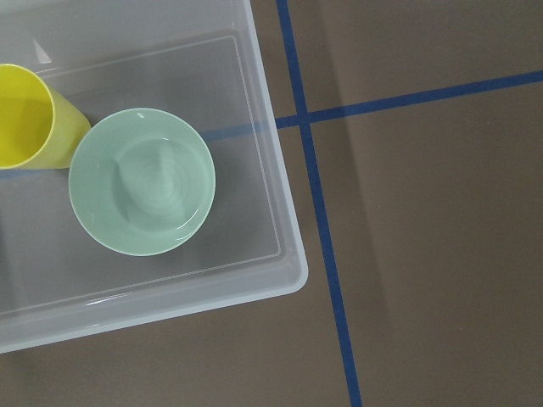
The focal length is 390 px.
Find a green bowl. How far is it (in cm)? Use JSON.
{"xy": [141, 181], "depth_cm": 36.1}
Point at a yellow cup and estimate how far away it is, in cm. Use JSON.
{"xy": [25, 118], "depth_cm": 33.9}
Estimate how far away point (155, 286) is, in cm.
35.8
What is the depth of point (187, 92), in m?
0.364
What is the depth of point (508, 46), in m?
0.362
